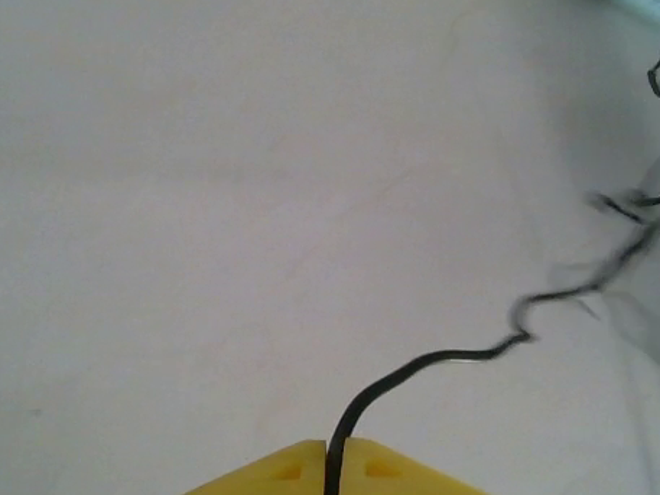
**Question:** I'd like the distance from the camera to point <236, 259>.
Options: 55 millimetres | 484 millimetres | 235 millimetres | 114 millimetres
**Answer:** 235 millimetres

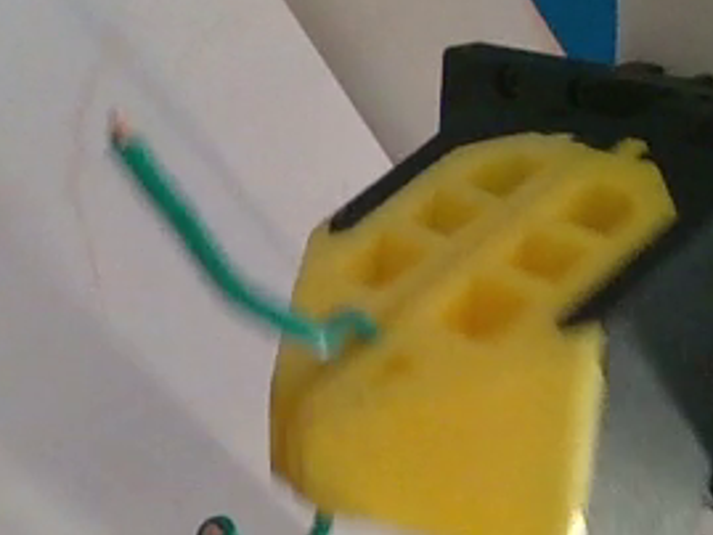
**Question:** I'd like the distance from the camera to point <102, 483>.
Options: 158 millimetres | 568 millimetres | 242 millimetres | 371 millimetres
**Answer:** 371 millimetres

